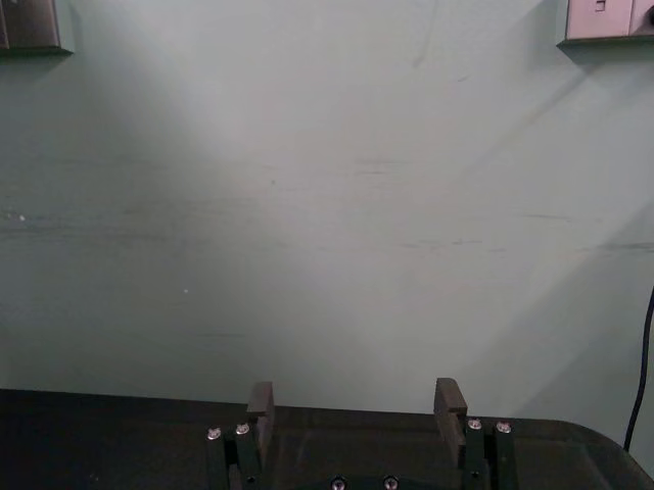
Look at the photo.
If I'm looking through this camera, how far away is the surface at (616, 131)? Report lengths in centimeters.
approx. 64.4 cm
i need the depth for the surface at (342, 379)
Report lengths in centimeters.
approx. 77.5 cm
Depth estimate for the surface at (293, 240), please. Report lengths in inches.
approx. 28.6 in
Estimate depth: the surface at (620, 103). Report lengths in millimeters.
approx. 634 mm
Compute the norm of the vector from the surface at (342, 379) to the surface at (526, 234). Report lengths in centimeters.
approx. 42.7 cm
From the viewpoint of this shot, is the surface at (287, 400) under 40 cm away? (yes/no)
no
